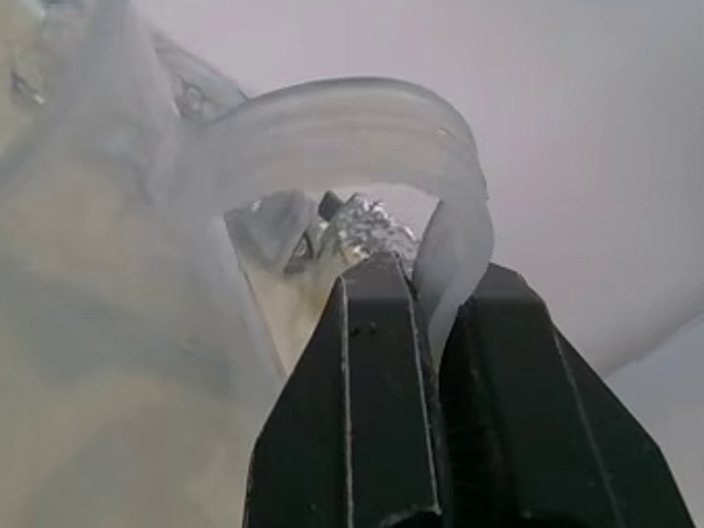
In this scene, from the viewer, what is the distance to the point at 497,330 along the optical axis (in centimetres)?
7.4

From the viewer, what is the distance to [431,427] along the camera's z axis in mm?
67

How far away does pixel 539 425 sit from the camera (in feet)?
0.216

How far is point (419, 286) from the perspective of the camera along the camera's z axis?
0.260ft

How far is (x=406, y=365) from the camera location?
0.234ft

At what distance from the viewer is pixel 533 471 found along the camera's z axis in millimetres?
63

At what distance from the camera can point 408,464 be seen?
0.207 feet

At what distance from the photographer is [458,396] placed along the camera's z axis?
0.074 metres

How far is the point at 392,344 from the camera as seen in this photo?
2.88 inches
